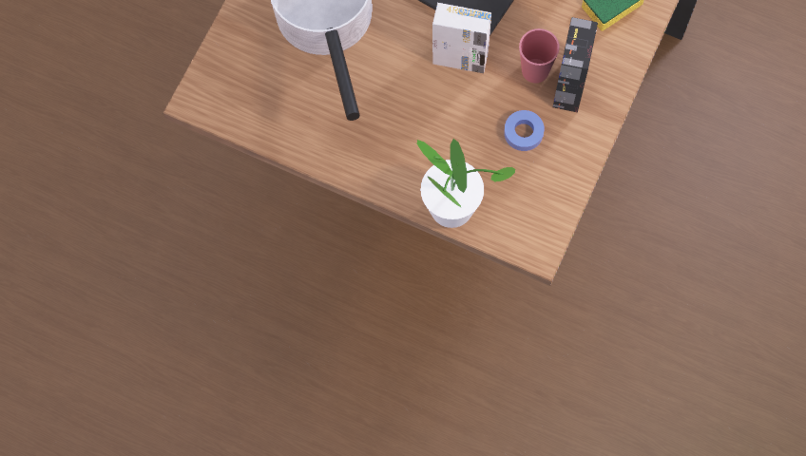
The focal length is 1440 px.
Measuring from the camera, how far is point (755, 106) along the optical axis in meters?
3.333

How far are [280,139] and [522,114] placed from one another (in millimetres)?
403

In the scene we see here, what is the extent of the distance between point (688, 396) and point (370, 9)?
1220 millimetres

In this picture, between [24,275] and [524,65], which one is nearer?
[524,65]

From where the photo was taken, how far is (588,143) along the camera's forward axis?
93.88 inches

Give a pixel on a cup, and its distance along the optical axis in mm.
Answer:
(538, 54), 2416 mm

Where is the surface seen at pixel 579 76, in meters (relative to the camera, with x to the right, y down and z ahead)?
(0.277, -0.238, 2.267)

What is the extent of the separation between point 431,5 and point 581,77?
0.330 m

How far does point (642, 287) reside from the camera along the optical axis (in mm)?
3206

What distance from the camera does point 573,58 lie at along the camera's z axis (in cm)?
224.1

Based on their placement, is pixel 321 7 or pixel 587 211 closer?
pixel 321 7

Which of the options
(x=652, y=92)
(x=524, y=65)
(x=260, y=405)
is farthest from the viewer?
(x=652, y=92)

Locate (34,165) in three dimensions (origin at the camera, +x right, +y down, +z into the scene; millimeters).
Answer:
(-849, -144, 3325)

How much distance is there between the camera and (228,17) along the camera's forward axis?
2.469 meters

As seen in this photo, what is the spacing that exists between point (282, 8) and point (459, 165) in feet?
1.909

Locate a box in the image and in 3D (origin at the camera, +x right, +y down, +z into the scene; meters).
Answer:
(575, 64), at (0.268, -0.255, 2.238)

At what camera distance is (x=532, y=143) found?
236.6 cm

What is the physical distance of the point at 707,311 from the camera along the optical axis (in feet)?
10.453

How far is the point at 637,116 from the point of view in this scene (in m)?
3.332
